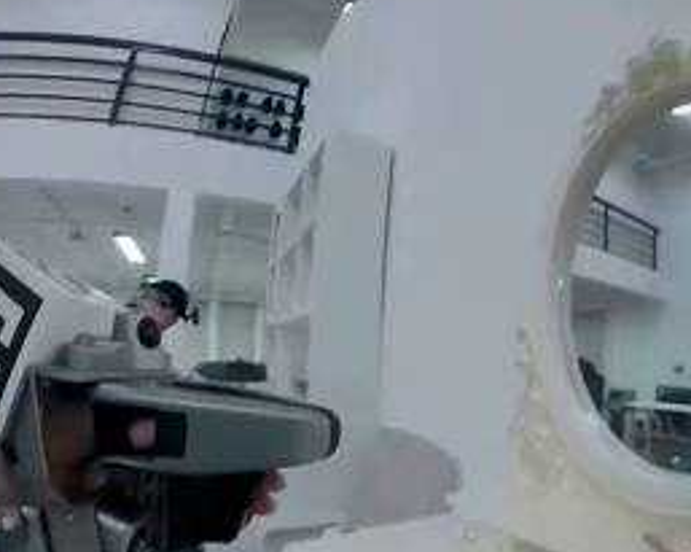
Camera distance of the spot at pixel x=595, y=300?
586 millimetres
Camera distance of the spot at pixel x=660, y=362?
456 millimetres
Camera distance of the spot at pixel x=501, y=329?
818 millimetres
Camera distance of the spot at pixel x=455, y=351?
982 millimetres
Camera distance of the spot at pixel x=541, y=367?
635 millimetres
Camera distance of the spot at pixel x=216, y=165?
3413 millimetres
